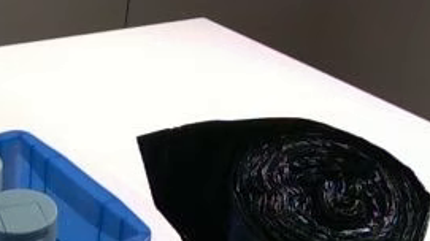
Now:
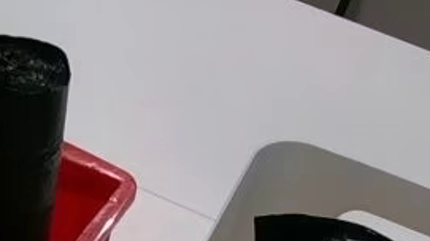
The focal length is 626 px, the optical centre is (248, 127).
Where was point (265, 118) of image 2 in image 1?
out of view
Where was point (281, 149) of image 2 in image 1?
out of view
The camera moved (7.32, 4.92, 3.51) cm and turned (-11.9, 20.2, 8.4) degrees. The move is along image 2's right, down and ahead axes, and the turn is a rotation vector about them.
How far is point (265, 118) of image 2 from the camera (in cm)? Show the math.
In image 1: out of view, so can't triangulate
Depth by eye ≈ 61.3 cm
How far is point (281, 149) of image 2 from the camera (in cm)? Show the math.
In image 1: out of view, so can't triangulate
Depth by eye ≈ 34.8 cm
